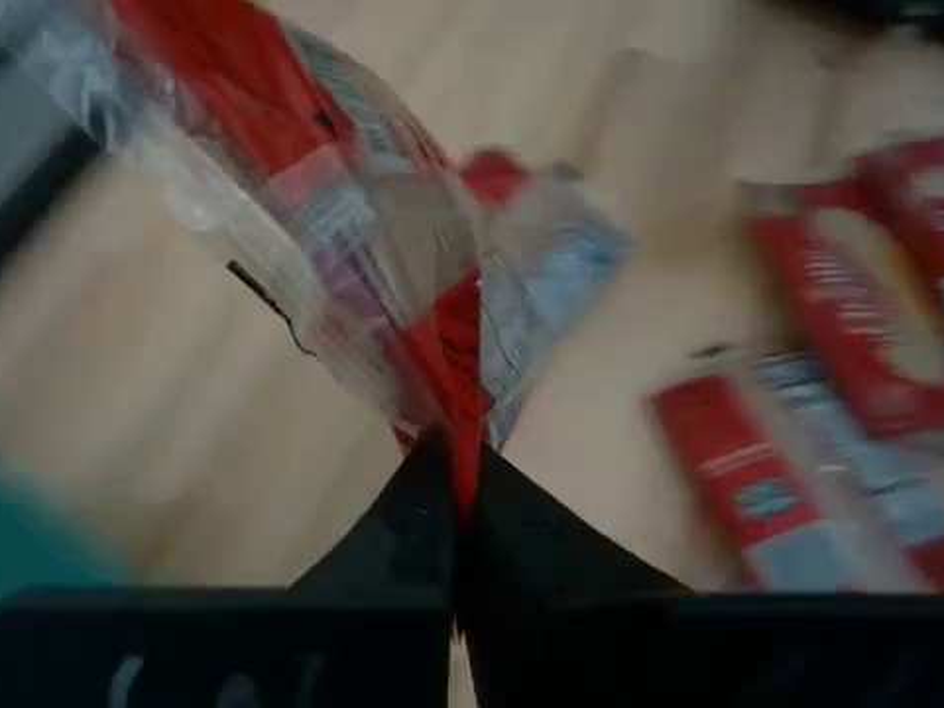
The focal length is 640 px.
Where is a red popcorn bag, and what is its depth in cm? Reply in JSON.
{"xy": [870, 321], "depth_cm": 32.9}
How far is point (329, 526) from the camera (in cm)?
30.6
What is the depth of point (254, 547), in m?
0.30
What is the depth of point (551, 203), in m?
0.38
